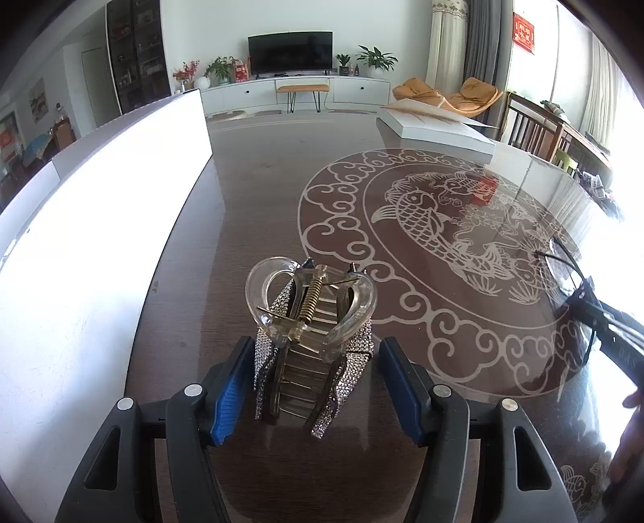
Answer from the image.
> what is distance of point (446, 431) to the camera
5.4 centimetres
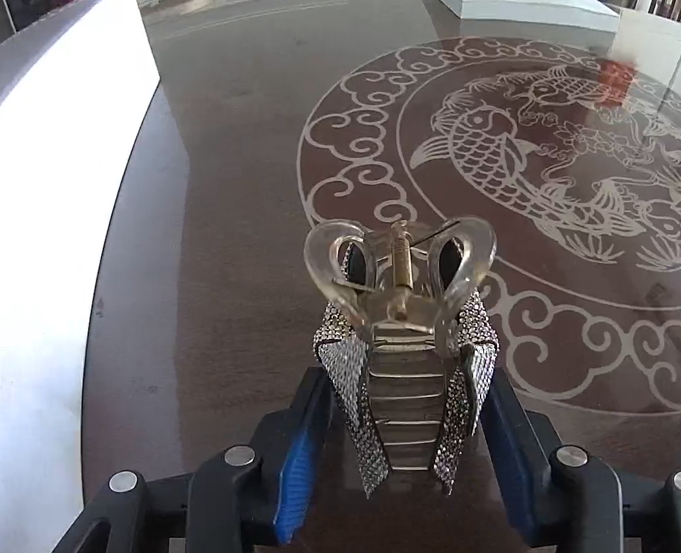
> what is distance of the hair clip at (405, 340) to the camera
9.5 centimetres
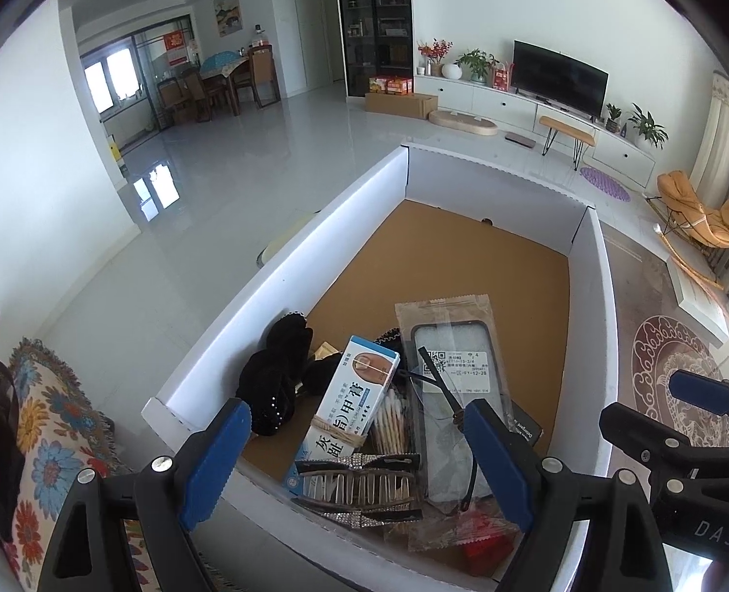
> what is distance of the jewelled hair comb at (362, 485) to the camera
18.8 centimetres
